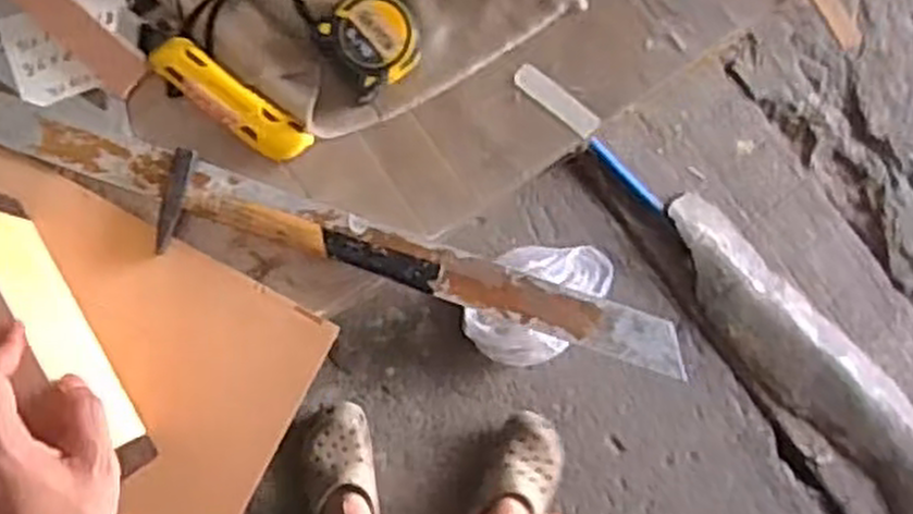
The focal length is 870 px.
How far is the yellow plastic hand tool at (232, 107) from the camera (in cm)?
63.2
